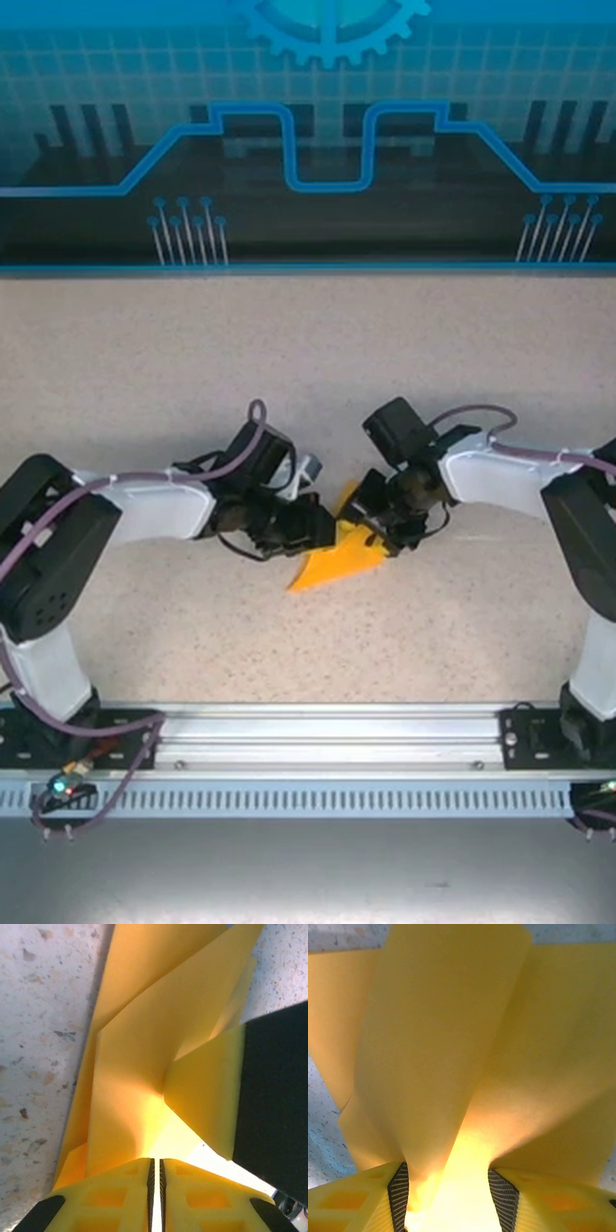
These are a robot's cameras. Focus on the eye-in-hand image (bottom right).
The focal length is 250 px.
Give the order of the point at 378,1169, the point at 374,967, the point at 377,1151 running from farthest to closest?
the point at 377,1151
the point at 378,1169
the point at 374,967

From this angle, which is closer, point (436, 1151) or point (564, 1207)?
point (564, 1207)

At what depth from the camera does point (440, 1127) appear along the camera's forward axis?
3.09 inches

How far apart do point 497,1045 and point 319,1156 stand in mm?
141

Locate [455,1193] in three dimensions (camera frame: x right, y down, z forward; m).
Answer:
(-0.003, 0.048, 0.103)

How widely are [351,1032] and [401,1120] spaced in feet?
0.102

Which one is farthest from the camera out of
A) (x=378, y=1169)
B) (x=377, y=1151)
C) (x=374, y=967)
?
(x=377, y=1151)

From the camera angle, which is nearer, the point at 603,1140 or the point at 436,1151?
the point at 603,1140

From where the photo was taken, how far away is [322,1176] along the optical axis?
0.545ft

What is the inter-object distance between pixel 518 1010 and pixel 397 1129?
0.057 meters

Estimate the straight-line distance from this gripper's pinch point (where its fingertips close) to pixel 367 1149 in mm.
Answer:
40

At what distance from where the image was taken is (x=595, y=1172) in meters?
0.071

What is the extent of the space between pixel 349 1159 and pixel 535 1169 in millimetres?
100

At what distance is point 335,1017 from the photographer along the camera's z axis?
71 mm

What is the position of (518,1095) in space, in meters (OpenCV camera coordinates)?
(0.014, 0.004, 0.064)

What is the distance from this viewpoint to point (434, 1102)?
7.2cm

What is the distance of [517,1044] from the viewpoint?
5.6 cm

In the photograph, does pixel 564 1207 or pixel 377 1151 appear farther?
pixel 377 1151

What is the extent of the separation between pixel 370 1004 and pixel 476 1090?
35 millimetres

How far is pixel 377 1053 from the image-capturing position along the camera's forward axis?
2.79 inches

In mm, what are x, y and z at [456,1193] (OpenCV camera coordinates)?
(-2, 47, 102)

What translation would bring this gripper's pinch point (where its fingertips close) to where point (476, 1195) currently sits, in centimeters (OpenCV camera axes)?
(0.9, 1.0, 0.6)

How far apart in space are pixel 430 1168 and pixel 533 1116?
0.154 feet

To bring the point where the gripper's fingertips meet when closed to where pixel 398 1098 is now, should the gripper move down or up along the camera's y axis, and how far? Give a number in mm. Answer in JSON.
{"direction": "up", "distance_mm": 29}

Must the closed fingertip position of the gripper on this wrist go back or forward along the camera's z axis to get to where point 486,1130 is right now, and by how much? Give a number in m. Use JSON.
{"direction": "back", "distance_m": 0.018}

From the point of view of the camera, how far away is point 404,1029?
0.205 ft

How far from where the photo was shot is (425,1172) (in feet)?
0.312
